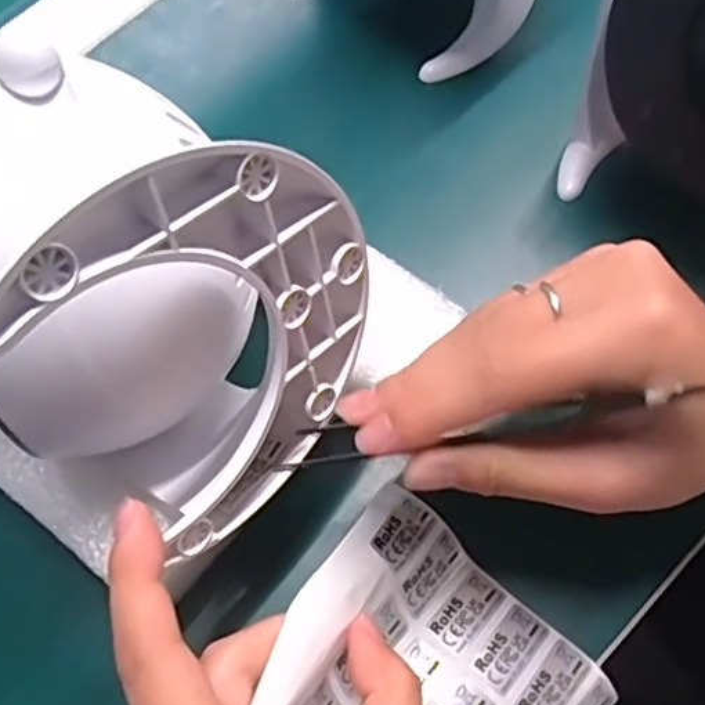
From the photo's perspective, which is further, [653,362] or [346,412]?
[346,412]

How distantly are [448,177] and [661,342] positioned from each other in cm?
17.4

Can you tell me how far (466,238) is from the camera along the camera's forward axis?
334 mm

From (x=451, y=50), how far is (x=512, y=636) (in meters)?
0.257

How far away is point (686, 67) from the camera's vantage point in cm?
25.7

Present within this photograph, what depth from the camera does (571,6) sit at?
0.379 metres

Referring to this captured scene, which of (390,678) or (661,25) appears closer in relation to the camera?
(390,678)

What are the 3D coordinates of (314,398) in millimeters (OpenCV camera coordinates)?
(-11, 15, 242)

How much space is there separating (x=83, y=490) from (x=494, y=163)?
0.707 ft

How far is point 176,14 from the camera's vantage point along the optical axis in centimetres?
39.7

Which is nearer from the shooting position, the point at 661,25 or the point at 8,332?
the point at 8,332

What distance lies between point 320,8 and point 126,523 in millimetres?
277

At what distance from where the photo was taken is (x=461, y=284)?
32.6cm

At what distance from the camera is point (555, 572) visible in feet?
0.877

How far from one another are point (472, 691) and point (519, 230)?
190mm

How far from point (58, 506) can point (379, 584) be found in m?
0.107

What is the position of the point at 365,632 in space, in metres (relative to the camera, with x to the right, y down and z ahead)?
(0.004, 0.085, 0.225)

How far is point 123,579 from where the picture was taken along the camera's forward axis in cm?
19.6

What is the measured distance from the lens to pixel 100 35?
1.261 feet

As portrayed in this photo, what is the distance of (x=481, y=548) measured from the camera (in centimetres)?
27.3

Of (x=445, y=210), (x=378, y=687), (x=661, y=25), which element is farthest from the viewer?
(x=445, y=210)

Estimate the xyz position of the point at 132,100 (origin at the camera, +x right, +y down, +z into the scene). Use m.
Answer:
(-0.061, -0.070, 0.227)

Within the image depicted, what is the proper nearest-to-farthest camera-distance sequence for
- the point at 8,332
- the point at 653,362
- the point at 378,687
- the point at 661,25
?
the point at 8,332, the point at 653,362, the point at 378,687, the point at 661,25
